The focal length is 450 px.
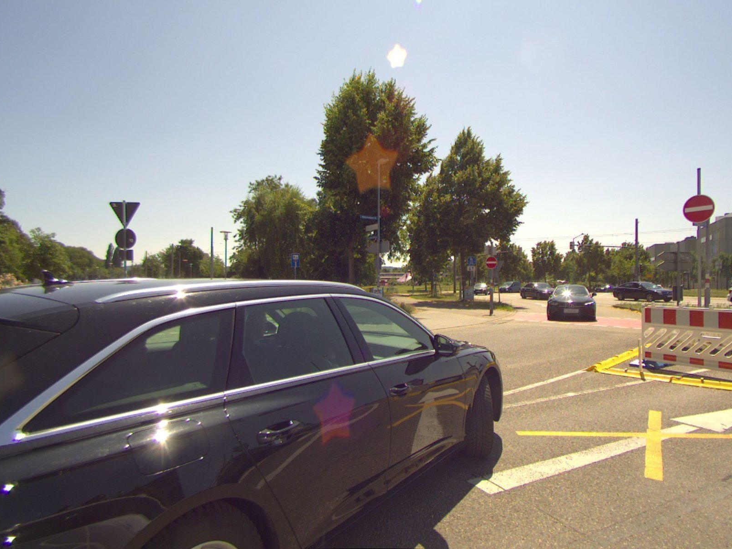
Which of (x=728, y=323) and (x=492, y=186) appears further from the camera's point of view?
(x=492, y=186)

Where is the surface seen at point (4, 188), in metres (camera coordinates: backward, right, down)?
(-68.06, -53.88, -12.36)

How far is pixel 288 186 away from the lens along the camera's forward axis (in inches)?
1818

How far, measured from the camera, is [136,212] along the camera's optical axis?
13.6m

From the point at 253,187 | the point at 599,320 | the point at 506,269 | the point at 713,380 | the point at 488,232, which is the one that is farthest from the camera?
the point at 506,269

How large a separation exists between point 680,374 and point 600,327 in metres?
7.26

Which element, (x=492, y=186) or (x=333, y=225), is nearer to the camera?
(x=333, y=225)

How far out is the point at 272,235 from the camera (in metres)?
42.4

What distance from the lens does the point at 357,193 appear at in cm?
2310

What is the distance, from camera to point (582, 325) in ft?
48.7

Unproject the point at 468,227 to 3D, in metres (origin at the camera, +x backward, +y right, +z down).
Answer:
(-29.70, 6.77, -2.99)

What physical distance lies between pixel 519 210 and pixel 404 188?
33.0 ft

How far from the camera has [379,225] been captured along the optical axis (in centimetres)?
2159

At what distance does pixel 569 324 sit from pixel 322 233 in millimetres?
12589

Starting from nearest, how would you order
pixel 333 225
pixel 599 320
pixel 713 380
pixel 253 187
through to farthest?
1. pixel 713 380
2. pixel 599 320
3. pixel 333 225
4. pixel 253 187

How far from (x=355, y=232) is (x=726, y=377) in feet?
59.2

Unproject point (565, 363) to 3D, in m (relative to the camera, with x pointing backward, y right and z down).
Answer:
(-7.93, 3.55, 1.52)

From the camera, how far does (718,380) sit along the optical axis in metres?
6.72

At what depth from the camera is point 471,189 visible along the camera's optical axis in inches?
1198

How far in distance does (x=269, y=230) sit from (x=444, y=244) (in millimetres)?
18700

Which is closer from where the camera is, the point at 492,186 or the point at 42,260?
the point at 492,186

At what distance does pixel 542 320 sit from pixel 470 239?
1335cm

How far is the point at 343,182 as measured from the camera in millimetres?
21885
